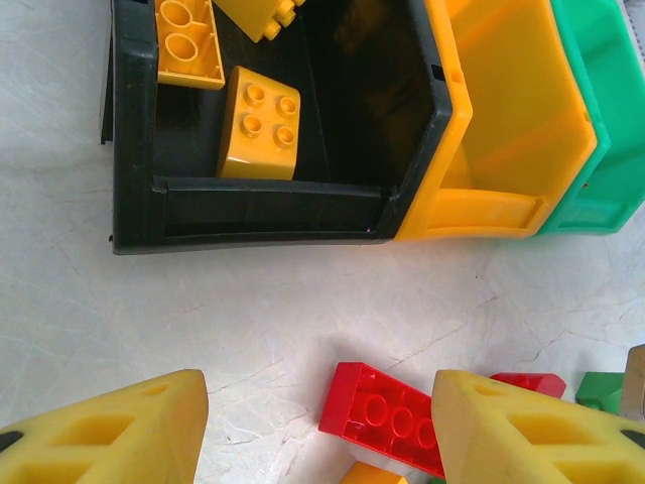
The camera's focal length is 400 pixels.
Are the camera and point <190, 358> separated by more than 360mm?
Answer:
No.
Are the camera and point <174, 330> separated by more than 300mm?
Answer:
No.
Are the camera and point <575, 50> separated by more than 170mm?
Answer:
Yes.
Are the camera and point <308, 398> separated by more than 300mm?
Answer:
No.
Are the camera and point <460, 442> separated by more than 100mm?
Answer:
No.
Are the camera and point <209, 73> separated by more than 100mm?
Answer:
Yes.
